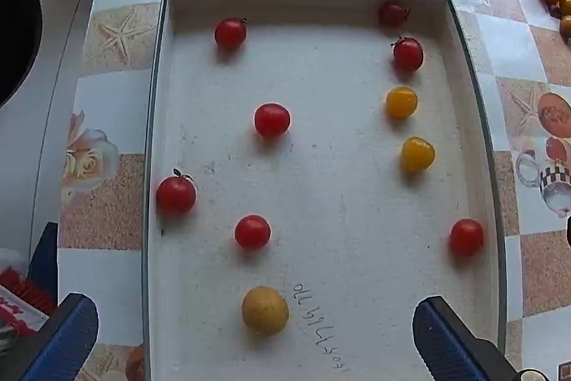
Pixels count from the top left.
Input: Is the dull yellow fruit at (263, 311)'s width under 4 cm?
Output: yep
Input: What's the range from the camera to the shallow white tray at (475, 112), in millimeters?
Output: roughly 218 mm
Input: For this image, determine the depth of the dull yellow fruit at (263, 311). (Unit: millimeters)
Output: roughly 195 mm
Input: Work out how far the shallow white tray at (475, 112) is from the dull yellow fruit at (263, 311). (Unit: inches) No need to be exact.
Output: roughly 7 in
